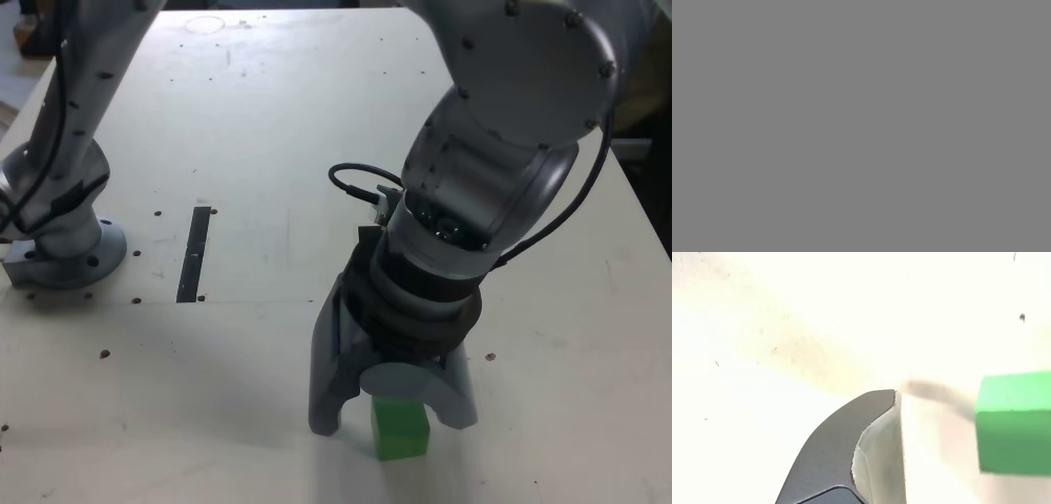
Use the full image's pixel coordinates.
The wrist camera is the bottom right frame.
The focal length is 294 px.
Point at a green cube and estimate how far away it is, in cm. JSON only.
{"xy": [1022, 436], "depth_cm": 14.1}
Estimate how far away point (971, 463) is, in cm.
20.9
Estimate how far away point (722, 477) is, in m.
0.34
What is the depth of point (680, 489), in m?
0.40
